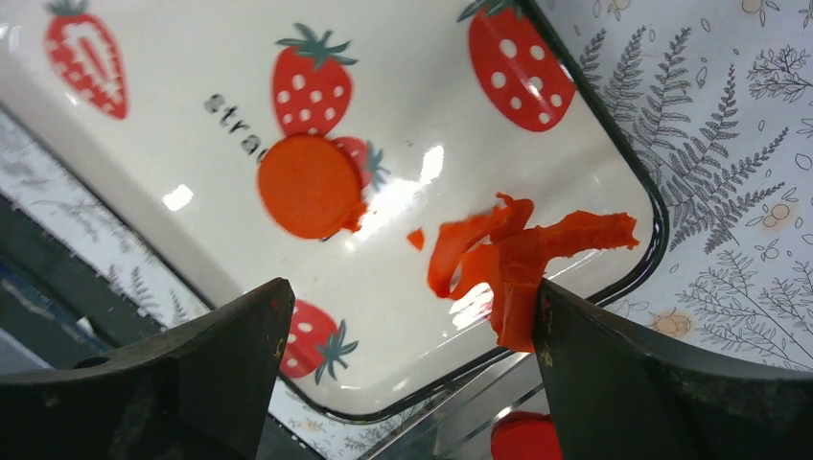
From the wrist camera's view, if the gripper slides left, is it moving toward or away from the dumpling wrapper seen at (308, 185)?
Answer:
Toward
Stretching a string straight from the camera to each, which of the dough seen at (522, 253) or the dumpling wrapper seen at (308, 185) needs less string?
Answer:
The dough
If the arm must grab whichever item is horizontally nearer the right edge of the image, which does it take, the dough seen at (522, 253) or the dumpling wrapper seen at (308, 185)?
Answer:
The dough
